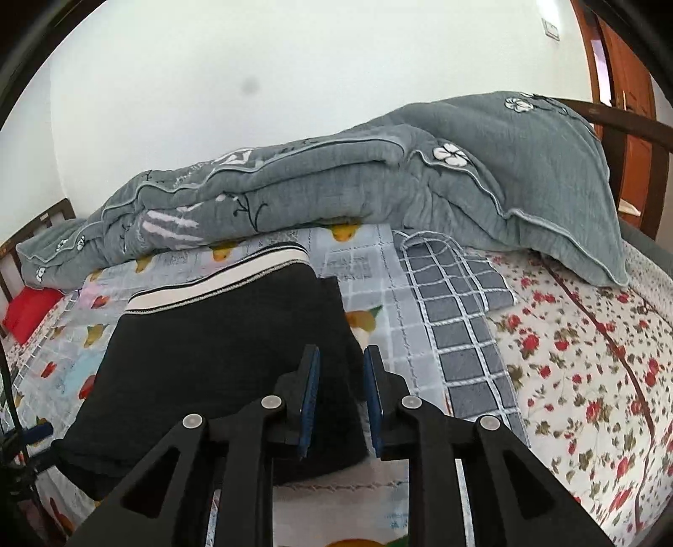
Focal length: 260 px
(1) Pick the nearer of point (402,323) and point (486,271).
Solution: Point (402,323)
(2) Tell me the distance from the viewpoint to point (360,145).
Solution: Roughly 37.3 cm
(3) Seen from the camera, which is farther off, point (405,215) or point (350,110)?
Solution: Point (350,110)
